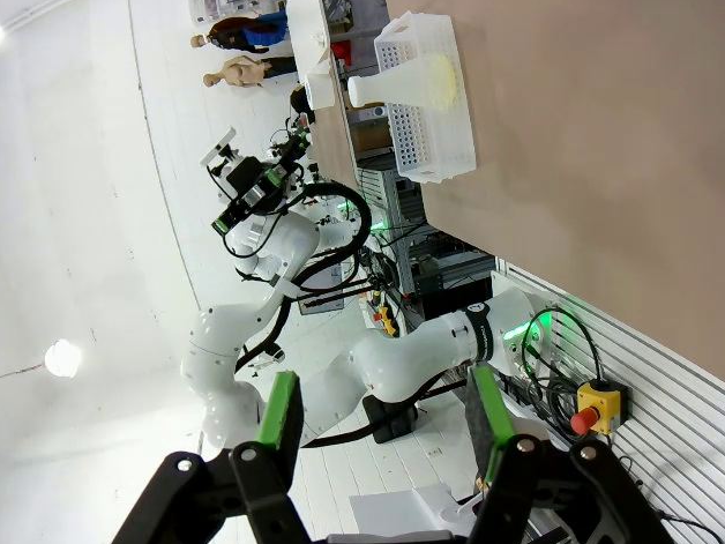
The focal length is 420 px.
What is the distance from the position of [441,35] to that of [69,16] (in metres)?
4.807

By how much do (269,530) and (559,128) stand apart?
498 mm

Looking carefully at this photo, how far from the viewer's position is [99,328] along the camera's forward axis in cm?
409.7

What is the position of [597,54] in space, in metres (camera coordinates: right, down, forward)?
(0.239, -0.223, 0.341)

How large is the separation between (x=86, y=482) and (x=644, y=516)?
422.5cm

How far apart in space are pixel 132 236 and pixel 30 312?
163.0cm

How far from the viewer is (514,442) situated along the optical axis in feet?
0.332

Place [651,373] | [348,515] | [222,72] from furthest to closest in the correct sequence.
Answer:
[222,72] > [348,515] > [651,373]

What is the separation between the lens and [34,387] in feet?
12.730

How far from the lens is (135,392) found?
13.609 ft

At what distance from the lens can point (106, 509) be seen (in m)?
2.605

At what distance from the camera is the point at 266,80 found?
4.104 meters

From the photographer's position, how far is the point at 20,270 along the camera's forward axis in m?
3.609

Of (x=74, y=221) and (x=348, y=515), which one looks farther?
(x=74, y=221)

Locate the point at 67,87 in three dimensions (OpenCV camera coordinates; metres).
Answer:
(-3.130, -1.972, 3.347)

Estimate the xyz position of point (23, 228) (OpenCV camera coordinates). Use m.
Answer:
(-3.740, -0.503, 3.525)

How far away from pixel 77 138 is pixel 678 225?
481.7 centimetres

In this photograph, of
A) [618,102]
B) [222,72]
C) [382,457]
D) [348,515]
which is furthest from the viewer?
[222,72]

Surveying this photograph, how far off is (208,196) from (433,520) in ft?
12.931

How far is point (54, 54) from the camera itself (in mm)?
3178

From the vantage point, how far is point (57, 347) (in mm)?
2805

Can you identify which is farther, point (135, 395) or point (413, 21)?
point (135, 395)

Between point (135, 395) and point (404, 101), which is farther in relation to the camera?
point (135, 395)
